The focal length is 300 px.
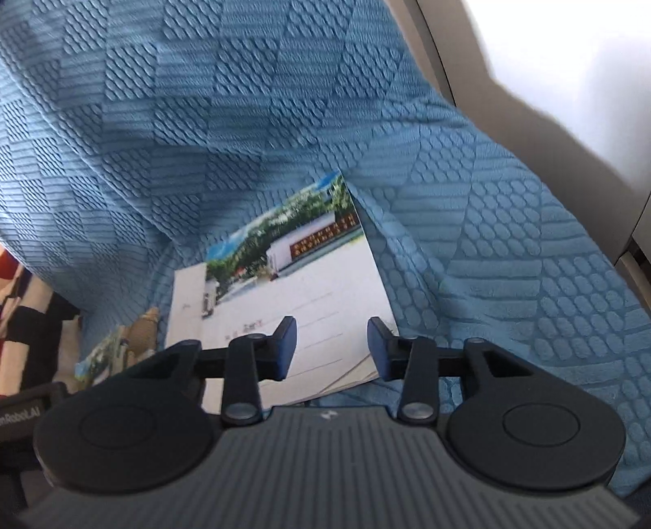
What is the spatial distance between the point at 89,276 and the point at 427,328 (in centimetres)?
57.1

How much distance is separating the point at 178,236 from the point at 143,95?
0.582 ft

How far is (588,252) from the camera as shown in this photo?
0.13 metres

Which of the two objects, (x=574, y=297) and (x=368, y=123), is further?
(x=368, y=123)

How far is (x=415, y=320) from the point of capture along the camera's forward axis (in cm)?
16.3

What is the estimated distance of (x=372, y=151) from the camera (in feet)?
0.88

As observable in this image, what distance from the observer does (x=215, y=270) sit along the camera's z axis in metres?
0.28

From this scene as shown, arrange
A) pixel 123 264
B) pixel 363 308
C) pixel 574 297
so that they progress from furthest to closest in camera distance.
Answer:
pixel 123 264 → pixel 363 308 → pixel 574 297

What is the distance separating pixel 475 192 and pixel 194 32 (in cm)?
27.9

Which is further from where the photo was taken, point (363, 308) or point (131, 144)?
point (131, 144)

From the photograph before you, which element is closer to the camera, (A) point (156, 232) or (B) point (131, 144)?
(B) point (131, 144)

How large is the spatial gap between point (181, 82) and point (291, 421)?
307 mm

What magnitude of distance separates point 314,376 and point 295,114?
243 mm

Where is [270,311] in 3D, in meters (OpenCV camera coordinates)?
(-0.046, 0.040, 0.219)

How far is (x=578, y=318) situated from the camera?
0.12m

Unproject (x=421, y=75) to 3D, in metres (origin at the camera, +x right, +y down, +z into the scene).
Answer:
(0.090, -0.185, 0.257)

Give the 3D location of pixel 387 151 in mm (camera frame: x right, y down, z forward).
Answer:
(50, -96, 258)

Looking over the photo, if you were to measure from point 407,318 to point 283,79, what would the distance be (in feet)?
0.80

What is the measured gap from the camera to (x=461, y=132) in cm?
23.0

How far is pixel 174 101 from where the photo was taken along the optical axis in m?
0.25

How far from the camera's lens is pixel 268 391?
0.594 feet

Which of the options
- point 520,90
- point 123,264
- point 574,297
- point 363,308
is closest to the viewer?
point 574,297

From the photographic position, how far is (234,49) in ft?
0.73
